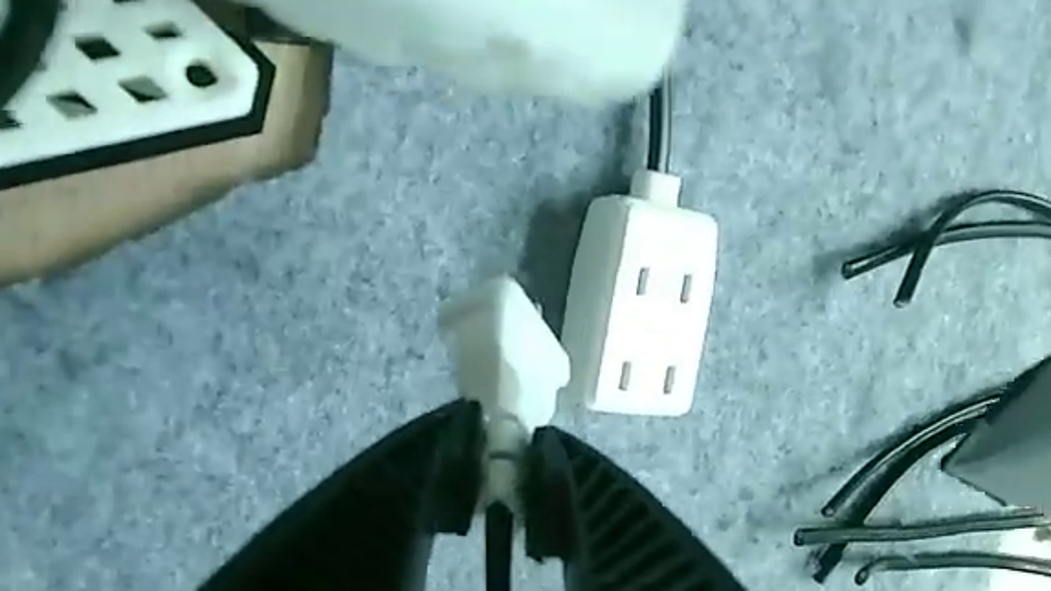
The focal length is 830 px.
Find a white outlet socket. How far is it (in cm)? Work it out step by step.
Position in the image: (639, 303)
Opposite edges: (619, 411), (659, 187)
Apparent span = √((659 − 619)² + (411 − 187)²) = 228 px
Real span ≈ 5.1 cm
Depth = focal length × real span / apparent span = 830 × 5.1 / 228 = 18.6 cm
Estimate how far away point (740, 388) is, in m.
0.194
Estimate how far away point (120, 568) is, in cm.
16.3
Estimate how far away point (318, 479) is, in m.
0.173
